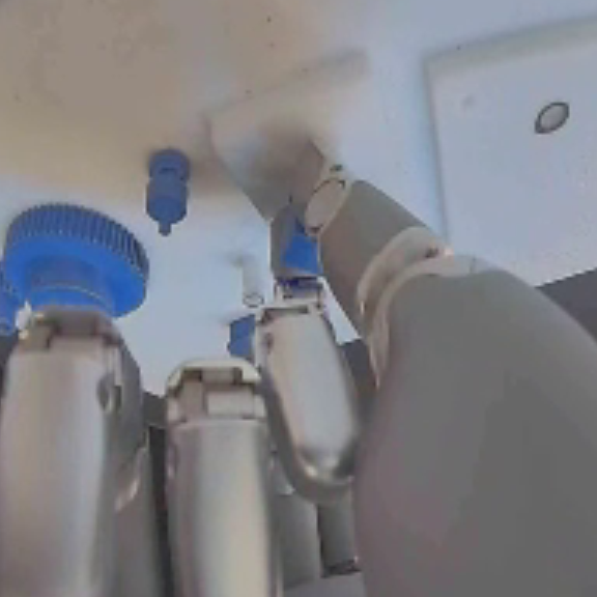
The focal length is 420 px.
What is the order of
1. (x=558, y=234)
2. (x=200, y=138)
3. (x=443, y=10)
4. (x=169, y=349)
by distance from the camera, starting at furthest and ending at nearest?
(x=169, y=349) > (x=558, y=234) > (x=200, y=138) > (x=443, y=10)

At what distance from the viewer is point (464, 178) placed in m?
0.142

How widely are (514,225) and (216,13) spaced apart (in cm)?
13.8

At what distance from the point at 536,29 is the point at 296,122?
0.074 meters

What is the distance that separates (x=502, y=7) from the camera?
0.095m

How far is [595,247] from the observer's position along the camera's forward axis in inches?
7.33

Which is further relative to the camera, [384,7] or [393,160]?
[393,160]

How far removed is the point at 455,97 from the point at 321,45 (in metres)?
0.042

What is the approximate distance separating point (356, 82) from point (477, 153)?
1.99 inches

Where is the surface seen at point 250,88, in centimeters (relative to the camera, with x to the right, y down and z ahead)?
(-1.5, -4.8, 11.7)

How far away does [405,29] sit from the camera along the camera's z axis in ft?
0.338

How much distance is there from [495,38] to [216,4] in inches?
3.02

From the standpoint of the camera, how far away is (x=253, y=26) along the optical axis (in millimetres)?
102

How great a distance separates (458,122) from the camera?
0.122 meters

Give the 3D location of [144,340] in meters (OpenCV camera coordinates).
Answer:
(-0.091, 0.019, 0.241)

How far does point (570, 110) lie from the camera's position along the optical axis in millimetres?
115

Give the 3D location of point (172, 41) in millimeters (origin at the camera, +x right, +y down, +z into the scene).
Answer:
(-35, -54, 103)

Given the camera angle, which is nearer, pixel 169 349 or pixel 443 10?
pixel 443 10

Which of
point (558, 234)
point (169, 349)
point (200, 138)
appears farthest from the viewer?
point (169, 349)

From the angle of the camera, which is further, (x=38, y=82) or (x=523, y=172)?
(x=523, y=172)

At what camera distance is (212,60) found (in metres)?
0.109

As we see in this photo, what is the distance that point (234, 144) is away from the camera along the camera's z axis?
0.411 ft

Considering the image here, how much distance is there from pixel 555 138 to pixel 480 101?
37 millimetres
